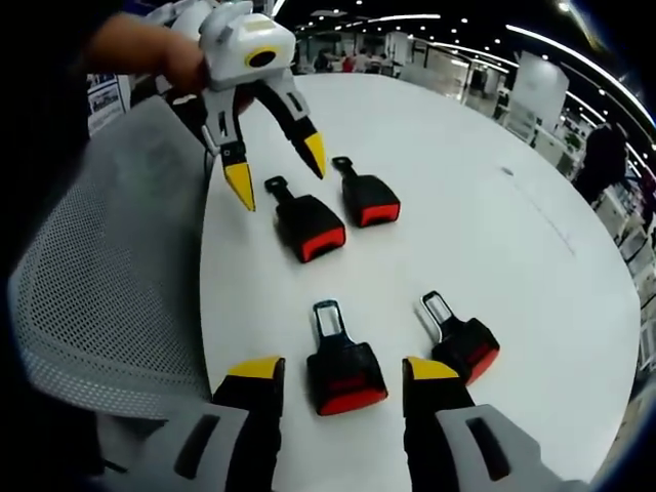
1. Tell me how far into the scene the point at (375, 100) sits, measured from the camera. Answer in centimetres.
61.7 cm.
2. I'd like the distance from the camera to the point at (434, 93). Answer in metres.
0.889 m.
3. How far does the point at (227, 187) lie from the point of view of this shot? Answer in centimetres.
29.6 cm.
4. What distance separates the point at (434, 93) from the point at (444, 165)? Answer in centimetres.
98.7 cm.
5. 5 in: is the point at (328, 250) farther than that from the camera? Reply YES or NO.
YES.
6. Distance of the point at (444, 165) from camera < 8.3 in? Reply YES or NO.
NO.
